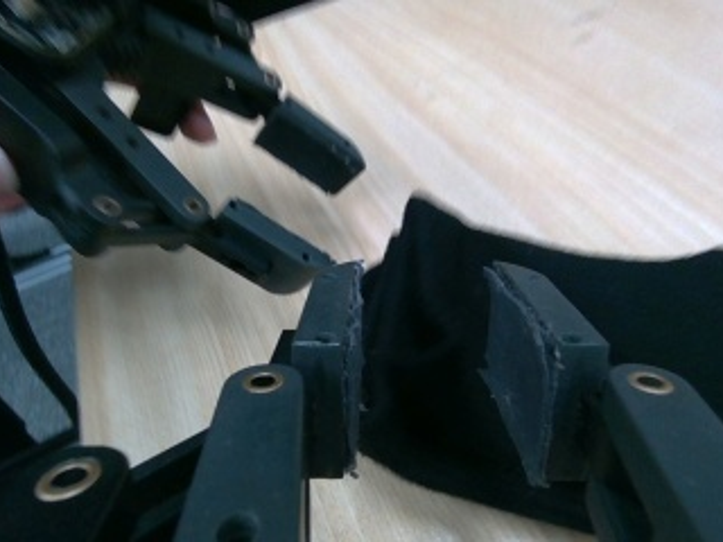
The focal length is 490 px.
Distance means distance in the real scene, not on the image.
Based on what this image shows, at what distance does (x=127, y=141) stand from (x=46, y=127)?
20 mm

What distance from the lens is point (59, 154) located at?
0.395 ft

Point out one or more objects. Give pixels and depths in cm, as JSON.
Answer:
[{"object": "cloth", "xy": [674, 328], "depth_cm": 14.2}]

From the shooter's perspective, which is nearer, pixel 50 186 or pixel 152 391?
pixel 50 186

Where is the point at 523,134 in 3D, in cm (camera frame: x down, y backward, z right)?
(-6.6, -23.3, 7.8)

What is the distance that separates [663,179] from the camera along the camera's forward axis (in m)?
0.198

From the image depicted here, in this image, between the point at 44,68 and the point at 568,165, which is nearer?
the point at 44,68

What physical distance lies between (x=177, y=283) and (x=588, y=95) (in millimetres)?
217

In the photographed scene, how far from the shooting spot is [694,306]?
14.9 cm

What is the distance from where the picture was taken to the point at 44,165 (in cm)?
12.2

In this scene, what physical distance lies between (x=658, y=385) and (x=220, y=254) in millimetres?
124

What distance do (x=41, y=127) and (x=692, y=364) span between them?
179 millimetres

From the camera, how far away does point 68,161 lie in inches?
4.82

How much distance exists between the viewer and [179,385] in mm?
177

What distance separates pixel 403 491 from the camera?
0.140 meters

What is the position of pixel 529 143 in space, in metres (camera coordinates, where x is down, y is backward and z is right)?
(-0.060, -0.228, 0.080)

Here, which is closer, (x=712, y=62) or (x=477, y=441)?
(x=477, y=441)

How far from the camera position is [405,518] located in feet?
0.444
